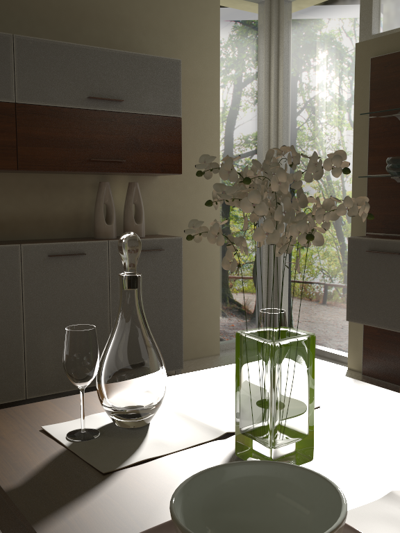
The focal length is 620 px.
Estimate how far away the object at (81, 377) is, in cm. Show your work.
Edge pixels: (81, 323), (81, 441)
Actual size ~ 24.6 cm
Apparent size = 441 - 323 = 118 px
Depth = focal length * actual size / apparent size = 620 * 24.6 / 118 = 129.3 cm
